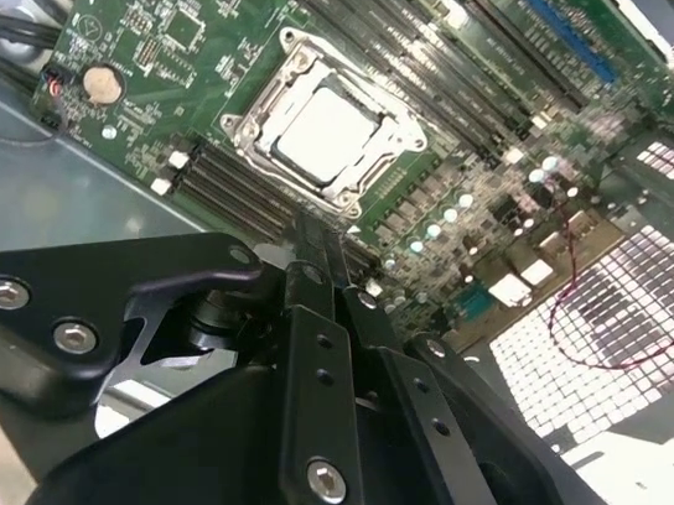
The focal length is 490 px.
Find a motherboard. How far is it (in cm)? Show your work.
Location: (428, 110)
Edges: (91, 151), (620, 151)
Apparent size = 620 - 91 = 529 px
True size ≈ 31.2 cm
Depth = focal length × true size / apparent size = 490 × 31.2 / 529 = 28.9 cm
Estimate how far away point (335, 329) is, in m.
0.098
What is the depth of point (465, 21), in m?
0.248
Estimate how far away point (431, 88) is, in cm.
26.5
